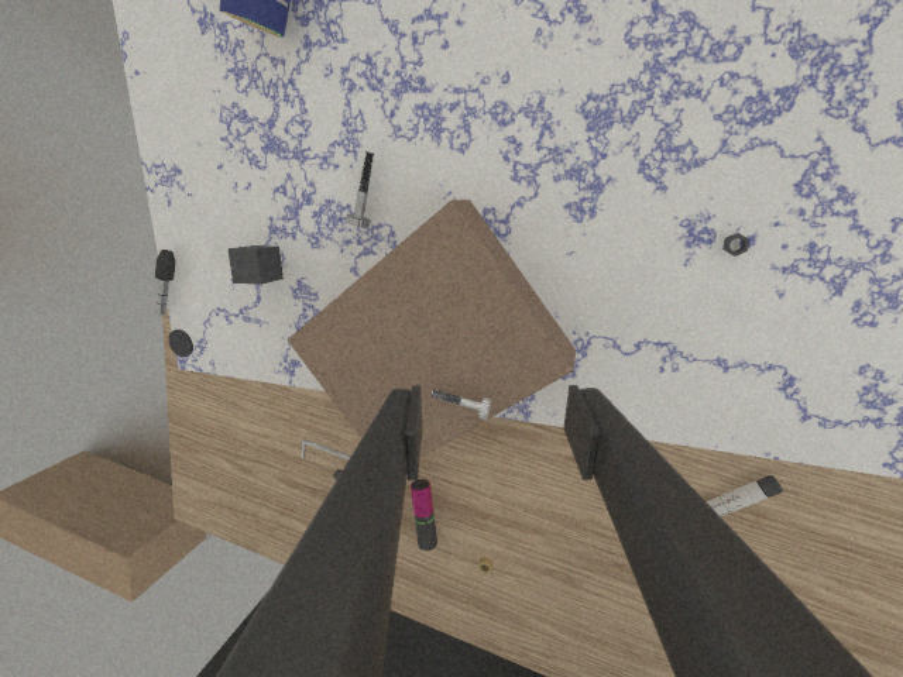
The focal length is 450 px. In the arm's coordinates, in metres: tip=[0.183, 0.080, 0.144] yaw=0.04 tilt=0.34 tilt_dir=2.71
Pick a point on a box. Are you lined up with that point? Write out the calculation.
Box: at (436, 330)
Spot straight below the gripper: (553, 287)
Error right in the picture ≈ -0.058 m
Error up in the picture ≈ -0.021 m
Picture right, in the arm's axes = (cos(yaw), sin(yaw)) = (cos(0.04), sin(0.04)) = (0.999, 0.040)
Picture up, in the arm's axes = (-sin(yaw), cos(yaw)) = (-0.040, 0.999)
Move = error right × picture right + error up × picture up = -0.058 × (0.999, 0.040) + (-0.021) × (-0.040, 0.999) = (-0.057, -0.023) m
Goal = tip + move = (0.183, 0.080) + (-0.057, -0.023) = (0.126, 0.057) m
Length of the move = √((-0.057)² + (-0.023)²) = 0.061 m
Lined up (within 0.02 m)? 0.061 ≥ 0.02, so no
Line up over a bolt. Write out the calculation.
Bolt: at (466, 402)
Spot straight below the gripper: (553, 287)
Error right in the picture ≈ -0.038 m
Error up in the picture ≈ -0.057 m
Picture right, in the arm's axes = (cos(yaw), sin(yaw)) = (cos(0.04), sin(0.04)) = (0.999, 0.040)
Picture up, in the arm's axes = (-sin(yaw), cos(yaw)) = (-0.040, 0.999)
Move = error right × picture right + error up × picture up = -0.038 × (0.999, 0.040) + (-0.057) × (-0.040, 0.999) = (-0.036, -0.058) m
Goal = tip + move = (0.183, 0.080) + (-0.036, -0.058) = (0.147, 0.022) m
Length of the move = √((-0.036)² + (-0.058)²) = 0.068 m
Lined up before the move (within 0.02 m)? 0.068 ≥ 0.02, so no
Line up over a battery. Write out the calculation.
Battery: at (423, 515)
Spot straight below the gripper: (553, 287)
Error right in the picture ≈ -0.078 m
Error up in the picture ≈ -0.163 m
Picture right, in the arm's axes = (cos(yaw), sin(yaw)) = (cos(0.04), sin(0.04)) = (0.999, 0.040)
Picture up, in the arm's axes = (-sin(yaw), cos(yaw)) = (-0.040, 0.999)
Move = error right × picture right + error up × picture up = -0.078 × (0.999, 0.040) + (-0.163) × (-0.040, 0.999) = (-0.071, -0.166) m
Goal = tip + move = (0.183, 0.080) + (-0.071, -0.166) = (0.112, -0.086) m
Length of the move = √((-0.071)² + (-0.166)²) = 0.181 m
Lined up before the move (within 0.02 m)? 0.181 ≥ 0.02, so no
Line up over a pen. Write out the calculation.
Pen: at (745, 495)
Spot straight below the gripper: (553, 287)
Error right in the picture ≈ 0.112 m
Error up in the picture ≈ -0.110 m
Picture right, in the arm's axes = (cos(yaw), sin(yaw)) = (cos(0.04), sin(0.04)) = (0.999, 0.040)
Picture up, in the arm's axes = (-sin(yaw), cos(yaw)) = (-0.040, 0.999)
Move = error right × picture right + error up × picture up = 0.112 × (0.999, 0.040) + (-0.110) × (-0.040, 0.999) = (0.116, -0.105) m
Goal = tip + move = (0.183, 0.080) + (0.116, -0.105) = (0.299, -0.025) m
Length of the move = √(0.116² + (-0.105)²) = 0.156 m
Lined up before the move (within 0.02 m)? 0.156 ≥ 0.02, so no
